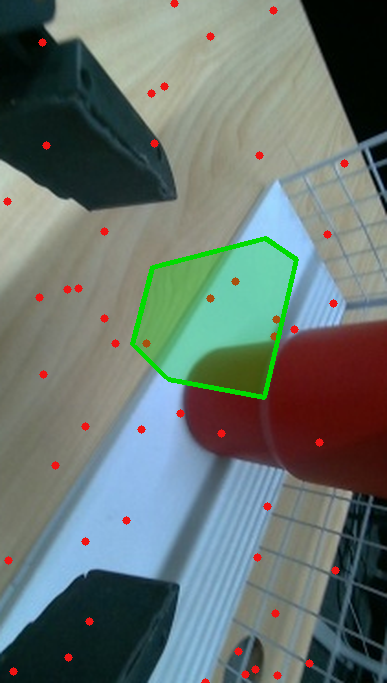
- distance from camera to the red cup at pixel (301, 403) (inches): 8
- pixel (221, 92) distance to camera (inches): 13
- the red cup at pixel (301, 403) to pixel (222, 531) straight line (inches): 6
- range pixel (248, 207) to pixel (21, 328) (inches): 9
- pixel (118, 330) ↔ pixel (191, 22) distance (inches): 10
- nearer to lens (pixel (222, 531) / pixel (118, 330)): pixel (118, 330)
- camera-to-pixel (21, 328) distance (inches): 8
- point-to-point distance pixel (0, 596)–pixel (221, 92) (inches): 15
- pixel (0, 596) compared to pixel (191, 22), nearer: pixel (0, 596)
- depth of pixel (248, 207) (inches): 13
